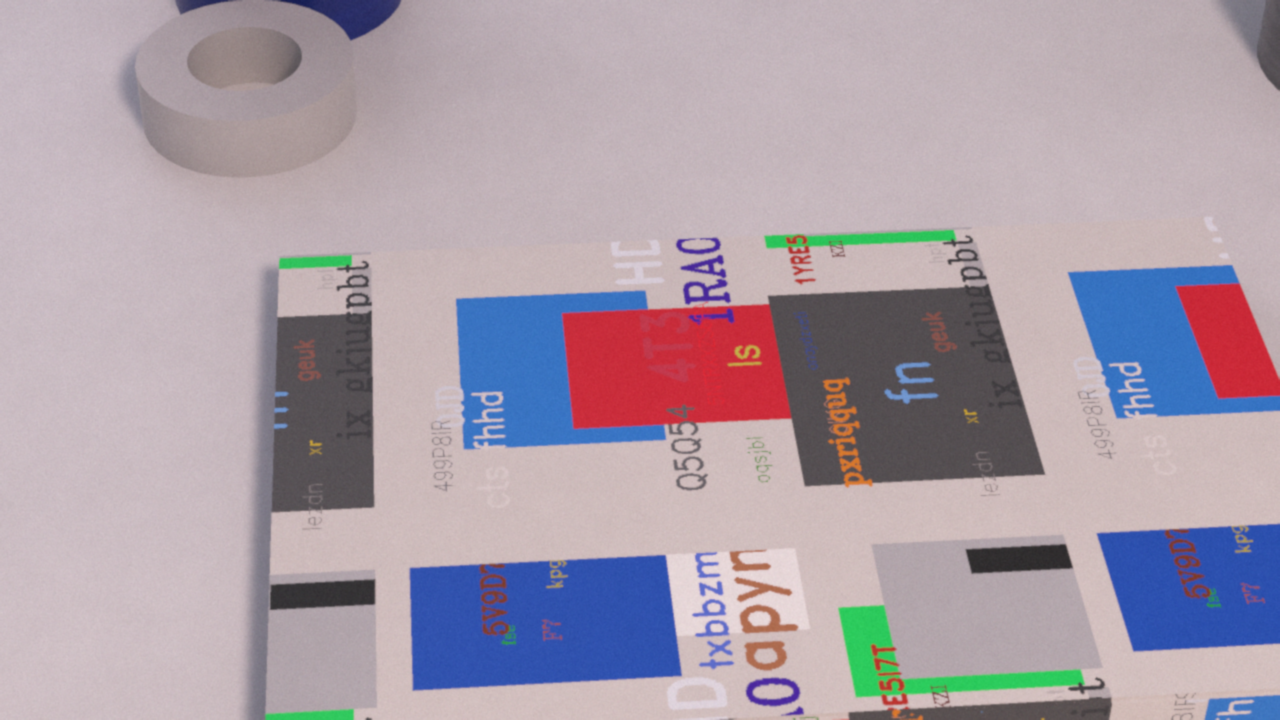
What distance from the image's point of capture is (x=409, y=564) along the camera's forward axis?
59.1 centimetres

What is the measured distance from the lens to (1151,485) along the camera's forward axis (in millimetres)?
614

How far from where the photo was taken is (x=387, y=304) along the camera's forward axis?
2.168 feet

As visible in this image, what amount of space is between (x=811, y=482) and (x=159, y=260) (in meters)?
0.195

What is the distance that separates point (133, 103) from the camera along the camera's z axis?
2.473 ft

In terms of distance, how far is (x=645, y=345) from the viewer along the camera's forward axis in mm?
650

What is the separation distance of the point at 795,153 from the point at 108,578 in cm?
23.7

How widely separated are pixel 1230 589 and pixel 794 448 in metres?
0.105

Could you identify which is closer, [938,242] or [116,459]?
[116,459]

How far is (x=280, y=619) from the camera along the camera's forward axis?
57.7 cm

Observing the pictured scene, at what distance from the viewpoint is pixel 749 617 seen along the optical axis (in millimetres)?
579

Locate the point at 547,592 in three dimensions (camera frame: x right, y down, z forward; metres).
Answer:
(-0.020, 0.051, 0.584)

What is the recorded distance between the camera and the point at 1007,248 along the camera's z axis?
68.2 cm

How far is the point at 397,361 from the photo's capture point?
0.644 metres

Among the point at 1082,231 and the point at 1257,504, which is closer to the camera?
the point at 1257,504

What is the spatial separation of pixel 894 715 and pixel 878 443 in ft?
0.279

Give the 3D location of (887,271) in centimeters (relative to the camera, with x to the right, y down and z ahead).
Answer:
(6.3, -2.3, 67.4)

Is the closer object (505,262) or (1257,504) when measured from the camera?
(1257,504)

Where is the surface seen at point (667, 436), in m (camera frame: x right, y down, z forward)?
(0.007, 0.018, 0.624)

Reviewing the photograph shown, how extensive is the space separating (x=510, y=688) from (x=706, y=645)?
0.144ft

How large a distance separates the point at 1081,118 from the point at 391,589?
0.275 meters
